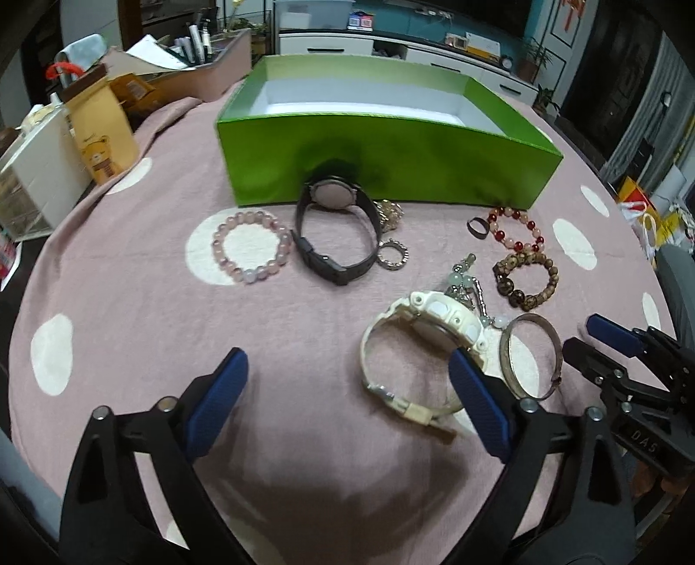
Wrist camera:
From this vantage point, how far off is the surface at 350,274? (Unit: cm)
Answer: 15.5 cm
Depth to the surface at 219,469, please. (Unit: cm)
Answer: 9.8 cm
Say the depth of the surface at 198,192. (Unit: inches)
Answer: 7.7 in
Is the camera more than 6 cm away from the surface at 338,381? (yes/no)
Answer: yes
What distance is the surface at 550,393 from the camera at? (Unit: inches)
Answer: 5.0 in
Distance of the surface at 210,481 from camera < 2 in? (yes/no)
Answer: no
